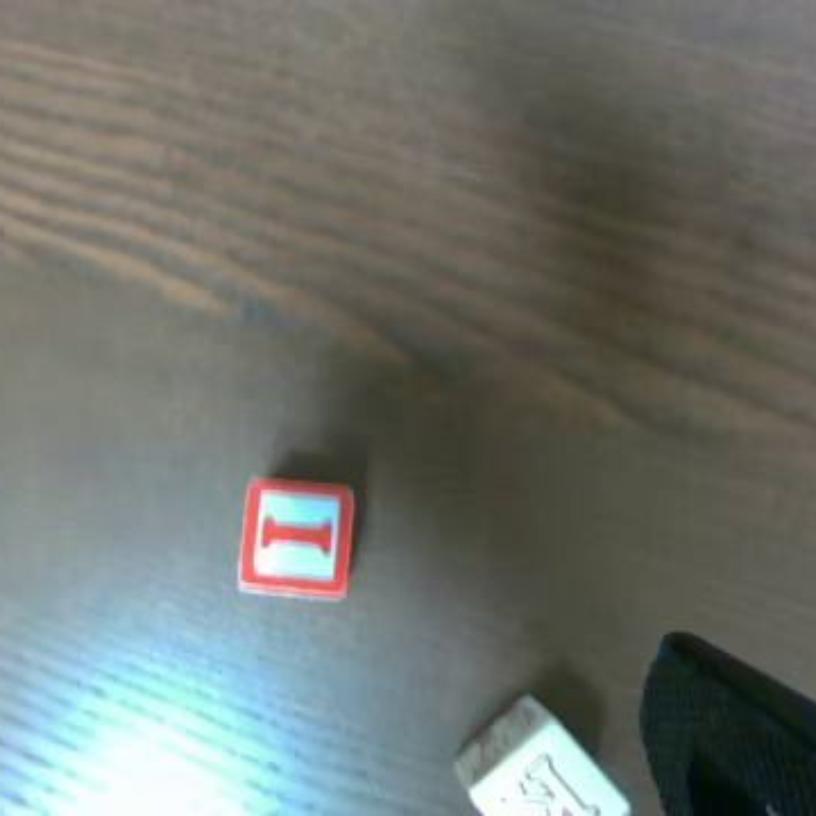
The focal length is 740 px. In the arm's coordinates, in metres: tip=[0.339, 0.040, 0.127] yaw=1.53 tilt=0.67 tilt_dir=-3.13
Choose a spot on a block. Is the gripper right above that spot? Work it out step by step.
Block: pixel (298, 511)
Going straight down, the gripper lands at: (311, 608)
Gap right in the picture ≈ -0.003 m
Gap up in the picture ≈ 0.028 m
Picture right, in the arm's axes = (cos(yaw), sin(yaw)) = (cos(1.53), sin(1.53)) = (0.041, 0.999)
Picture up, in the arm's axes = (-sin(yaw), cos(yaw)) = (-0.999, 0.041)
Move = gap right × picture right + gap up × picture up = -0.003 × (0.041, 0.999) + 0.028 × (-0.999, 0.041) = (-0.028, -0.002) m
Target = tip + move = (0.339, 0.040) + (-0.028, -0.002) = (0.311, 0.038) m
Length of the move = √((-0.028)² + (-0.002)²) = 0.028 m
Lined up (within 0.02 m)? 0.028 ≥ 0.02, so no
